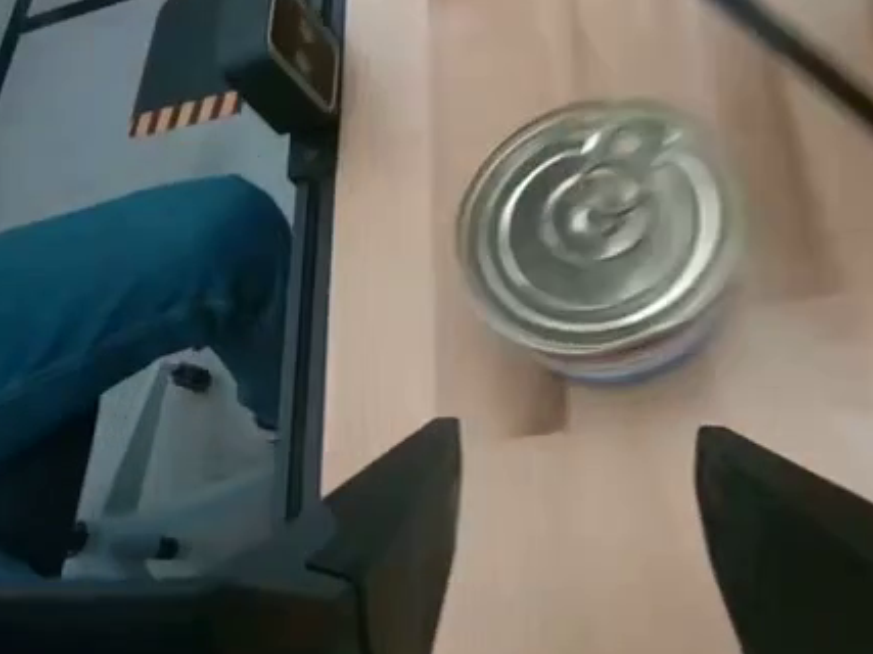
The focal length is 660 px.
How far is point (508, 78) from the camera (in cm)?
28.0
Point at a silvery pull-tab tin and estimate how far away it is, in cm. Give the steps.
Location: (598, 225)
Edge pixels: (458, 241), (739, 241)
Size in the image = 739 − 458 = 281 px
True size ≈ 8.3 cm
Depth = focal length × true size / size in the image = 660 × 8.3 / 281 = 19.5 cm
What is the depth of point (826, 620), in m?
0.069
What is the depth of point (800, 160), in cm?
22.8
